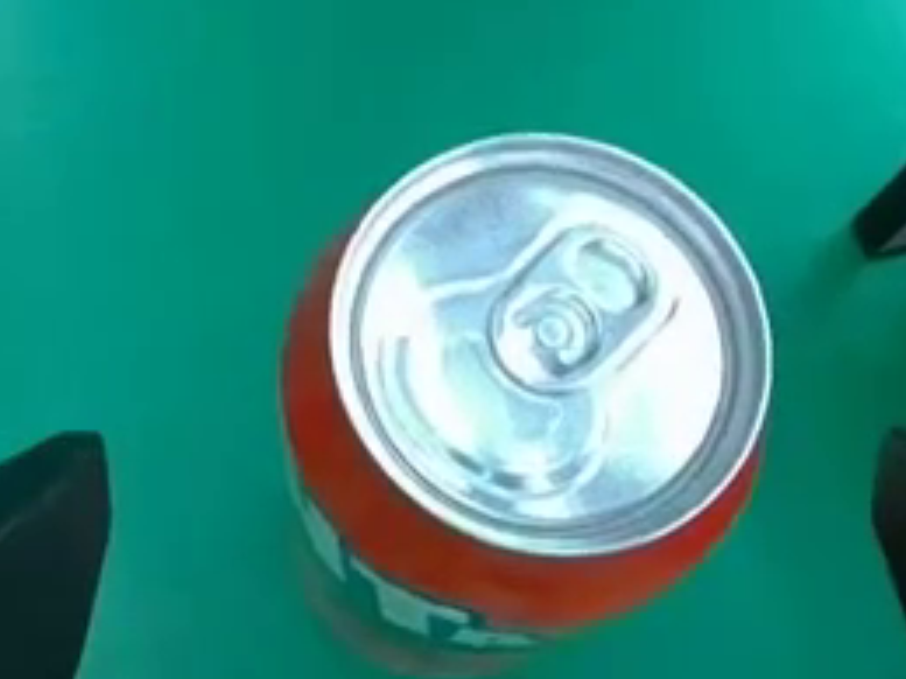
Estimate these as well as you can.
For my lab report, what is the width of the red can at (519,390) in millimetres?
63 millimeters.

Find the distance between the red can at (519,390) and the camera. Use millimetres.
134 millimeters.

